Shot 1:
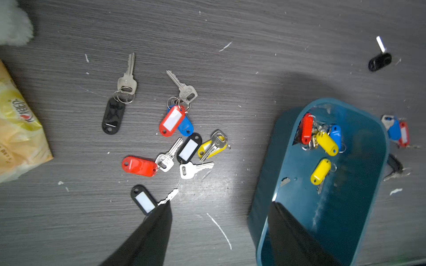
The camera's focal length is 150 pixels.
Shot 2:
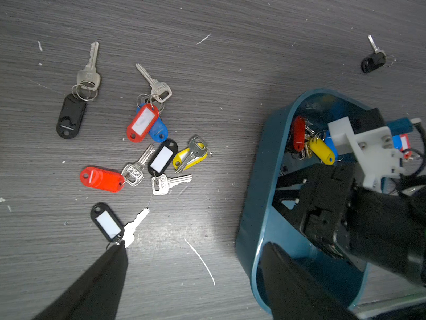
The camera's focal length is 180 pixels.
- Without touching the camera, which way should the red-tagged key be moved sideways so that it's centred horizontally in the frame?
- right
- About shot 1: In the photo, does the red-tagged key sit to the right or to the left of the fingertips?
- left
